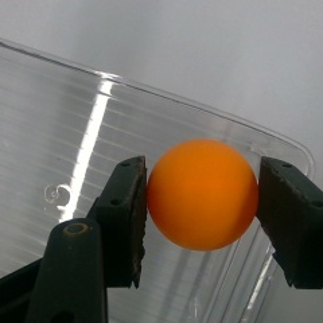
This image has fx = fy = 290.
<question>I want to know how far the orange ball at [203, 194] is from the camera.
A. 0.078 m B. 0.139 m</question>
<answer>A</answer>
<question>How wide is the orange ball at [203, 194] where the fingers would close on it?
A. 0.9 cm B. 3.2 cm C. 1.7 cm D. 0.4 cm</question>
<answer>B</answer>
